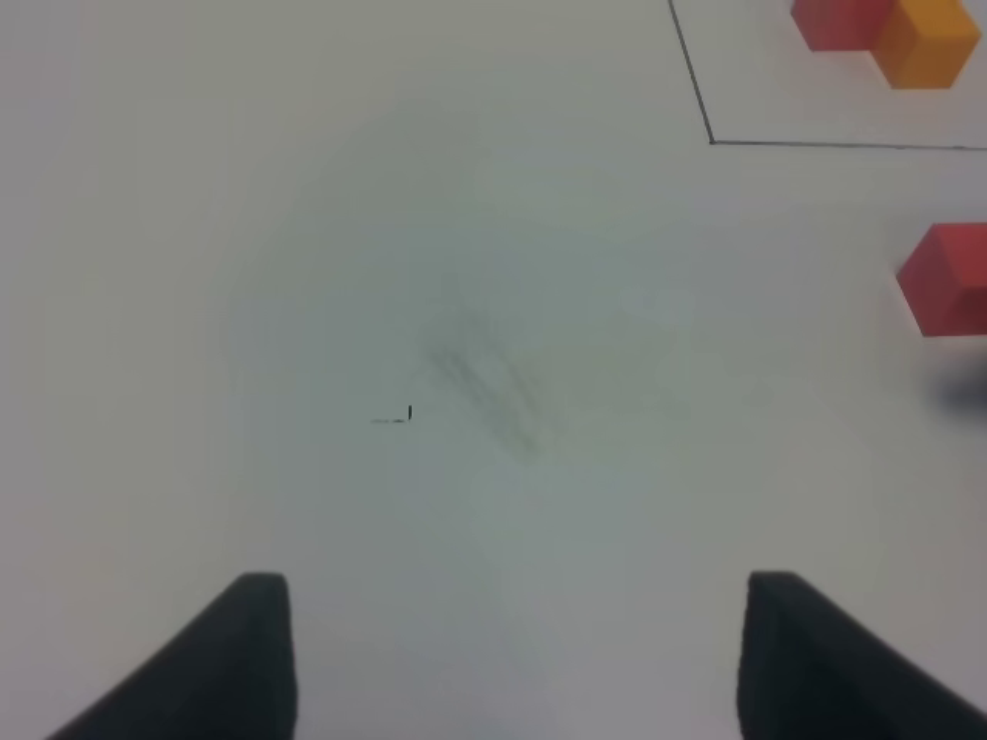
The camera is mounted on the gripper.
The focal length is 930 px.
(1) How much further along its pointing direction must the tool tip go to reach the level of the red block near (944, 276) in inches? Just the number.
Solution: 13.4
(2) Relative to where the hand is now, is the red block near (944, 276) left or right?
Solution: right
